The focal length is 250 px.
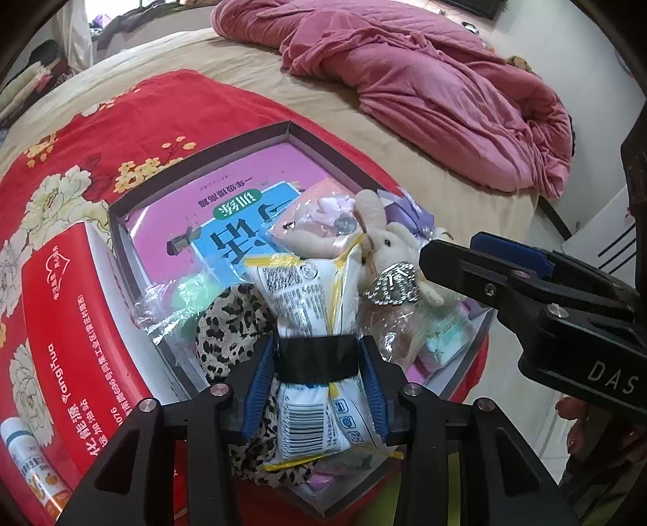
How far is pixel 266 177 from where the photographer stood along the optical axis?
0.242 meters

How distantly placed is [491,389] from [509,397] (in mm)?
138

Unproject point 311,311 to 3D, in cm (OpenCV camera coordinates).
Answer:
(-0.3, 1.4, 9.9)

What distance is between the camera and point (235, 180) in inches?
9.18

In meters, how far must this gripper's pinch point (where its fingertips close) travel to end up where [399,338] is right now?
0.048

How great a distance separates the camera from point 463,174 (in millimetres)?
332

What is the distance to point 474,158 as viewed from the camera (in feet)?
0.979

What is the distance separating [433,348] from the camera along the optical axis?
0.163m

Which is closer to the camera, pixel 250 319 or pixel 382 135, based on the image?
pixel 250 319

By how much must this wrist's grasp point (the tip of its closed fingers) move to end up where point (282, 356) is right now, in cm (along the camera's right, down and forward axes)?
(-1.5, -0.2, -3.3)

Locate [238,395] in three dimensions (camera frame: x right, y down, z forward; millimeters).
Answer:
(-27, 39, 73)

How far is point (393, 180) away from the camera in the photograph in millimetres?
261

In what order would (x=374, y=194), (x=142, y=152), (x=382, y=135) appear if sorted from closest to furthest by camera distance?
(x=374, y=194) < (x=142, y=152) < (x=382, y=135)

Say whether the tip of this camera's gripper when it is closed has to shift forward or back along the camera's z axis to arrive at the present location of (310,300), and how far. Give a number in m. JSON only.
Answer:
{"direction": "back", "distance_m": 0.029}

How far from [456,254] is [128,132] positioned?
0.447m

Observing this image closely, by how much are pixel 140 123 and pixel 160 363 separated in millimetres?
388

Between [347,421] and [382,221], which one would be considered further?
[382,221]

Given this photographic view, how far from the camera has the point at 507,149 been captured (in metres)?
0.313

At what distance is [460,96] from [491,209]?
7.68 inches

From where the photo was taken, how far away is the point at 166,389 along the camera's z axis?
0.095 metres

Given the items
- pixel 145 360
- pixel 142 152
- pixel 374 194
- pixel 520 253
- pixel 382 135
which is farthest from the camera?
pixel 382 135

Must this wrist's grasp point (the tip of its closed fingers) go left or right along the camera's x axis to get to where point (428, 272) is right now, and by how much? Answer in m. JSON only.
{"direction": "right", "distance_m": 0.050}

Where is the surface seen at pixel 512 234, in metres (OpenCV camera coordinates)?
(0.319, -0.070, 0.316)

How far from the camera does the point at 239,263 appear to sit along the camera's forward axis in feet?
0.641

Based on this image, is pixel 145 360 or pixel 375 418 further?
pixel 145 360

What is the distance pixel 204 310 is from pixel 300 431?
83 millimetres

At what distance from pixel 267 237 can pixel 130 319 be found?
0.132m
